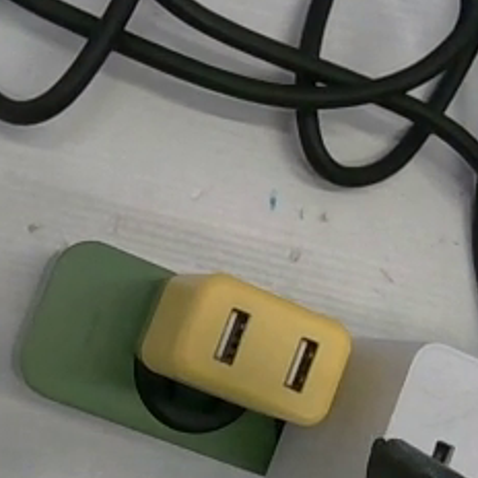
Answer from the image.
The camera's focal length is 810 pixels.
Looking at this picture, how long is the yellow plug? No need to be exact. 2 inches
How wide does the yellow plug measure? No need to be exact. 1 inch
Camera-to-yellow plug range? No need to be exact. 7 inches
